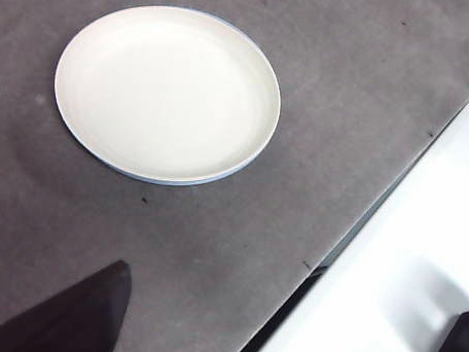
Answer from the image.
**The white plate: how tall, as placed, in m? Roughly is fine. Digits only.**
0.02

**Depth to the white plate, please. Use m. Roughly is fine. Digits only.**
0.46

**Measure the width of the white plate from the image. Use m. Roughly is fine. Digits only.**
0.21

